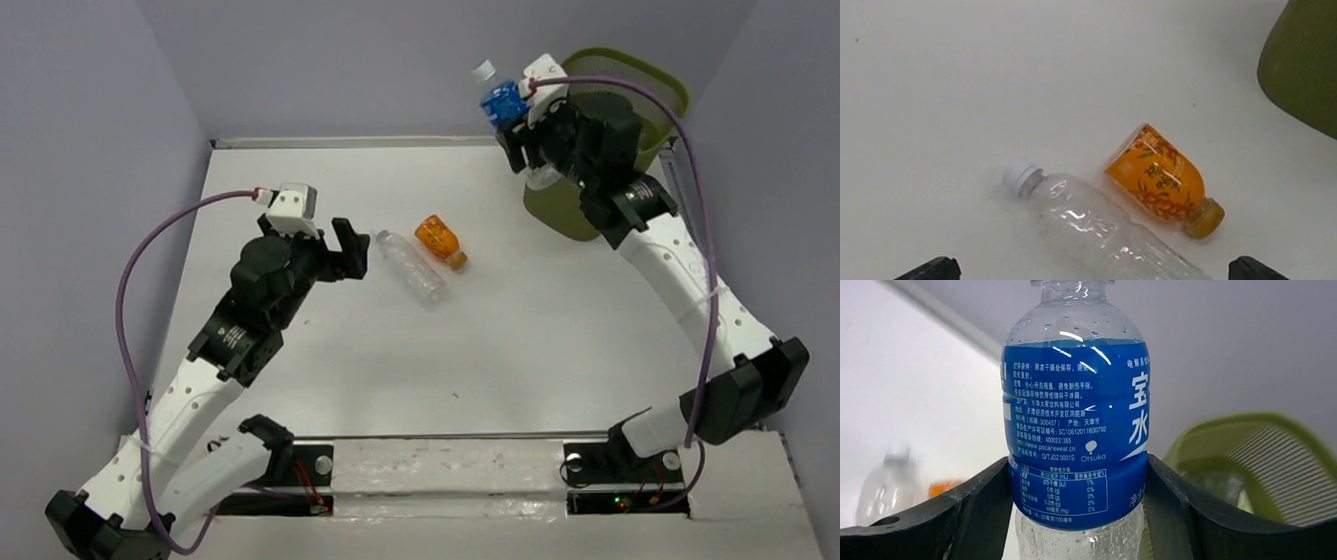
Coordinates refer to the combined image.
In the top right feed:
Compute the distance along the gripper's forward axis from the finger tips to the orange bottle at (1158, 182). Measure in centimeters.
Approximately 21.5 centimeters.
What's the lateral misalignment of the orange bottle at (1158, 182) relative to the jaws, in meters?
Right by 0.048 meters.
